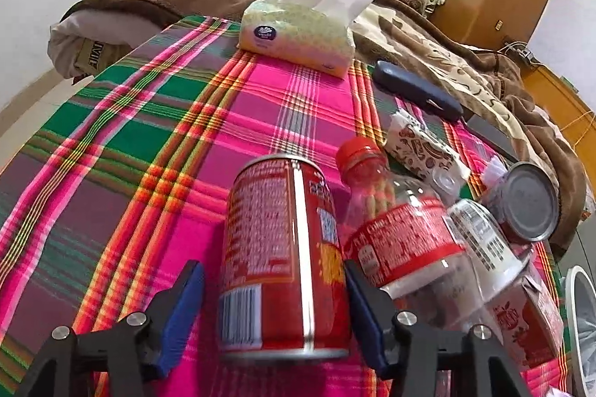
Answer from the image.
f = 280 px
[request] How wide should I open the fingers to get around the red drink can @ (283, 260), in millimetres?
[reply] About 44 mm.
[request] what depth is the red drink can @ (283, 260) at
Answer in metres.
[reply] It's roughly 0.09 m from the lens.
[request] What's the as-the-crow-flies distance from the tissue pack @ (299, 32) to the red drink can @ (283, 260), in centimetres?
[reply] About 27 cm, straight-line.
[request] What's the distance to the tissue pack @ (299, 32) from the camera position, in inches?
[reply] It's about 11 in away.
